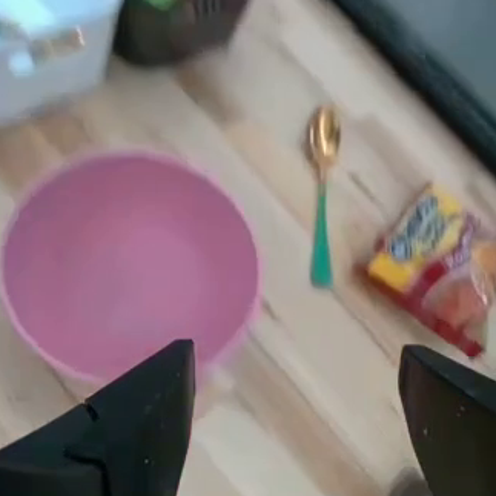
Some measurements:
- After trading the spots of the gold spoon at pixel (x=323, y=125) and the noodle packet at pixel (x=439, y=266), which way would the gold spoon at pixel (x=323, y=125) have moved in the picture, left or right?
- right
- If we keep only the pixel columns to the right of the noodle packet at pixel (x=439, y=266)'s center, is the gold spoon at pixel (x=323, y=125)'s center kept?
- no
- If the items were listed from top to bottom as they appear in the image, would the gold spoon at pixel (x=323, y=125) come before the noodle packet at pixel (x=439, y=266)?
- yes
